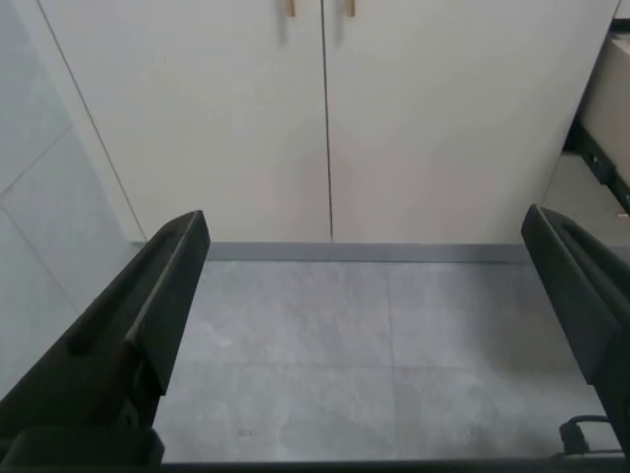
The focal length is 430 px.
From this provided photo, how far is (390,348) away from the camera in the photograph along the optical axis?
832 millimetres

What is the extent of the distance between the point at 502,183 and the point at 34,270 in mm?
793

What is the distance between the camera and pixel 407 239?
2.910ft

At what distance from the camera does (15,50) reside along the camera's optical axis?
2.022ft

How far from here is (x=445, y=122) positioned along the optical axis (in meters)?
0.689

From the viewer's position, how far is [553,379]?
30.13 inches

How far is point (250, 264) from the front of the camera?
40.08 inches

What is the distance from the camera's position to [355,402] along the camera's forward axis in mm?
757

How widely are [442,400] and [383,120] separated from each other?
1.656 ft

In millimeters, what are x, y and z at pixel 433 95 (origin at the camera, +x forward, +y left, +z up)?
(656, -187, 221)

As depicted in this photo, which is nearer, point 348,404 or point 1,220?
point 1,220

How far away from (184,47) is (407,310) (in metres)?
0.643

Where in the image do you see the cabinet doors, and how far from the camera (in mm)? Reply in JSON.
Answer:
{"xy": [310, 118], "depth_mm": 701}

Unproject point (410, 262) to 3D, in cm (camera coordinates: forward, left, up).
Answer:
(99.7, -22.7, -6.0)

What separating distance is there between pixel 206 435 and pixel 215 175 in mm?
460

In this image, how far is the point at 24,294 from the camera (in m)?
0.637

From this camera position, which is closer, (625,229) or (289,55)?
(289,55)

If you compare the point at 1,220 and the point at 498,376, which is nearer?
the point at 1,220
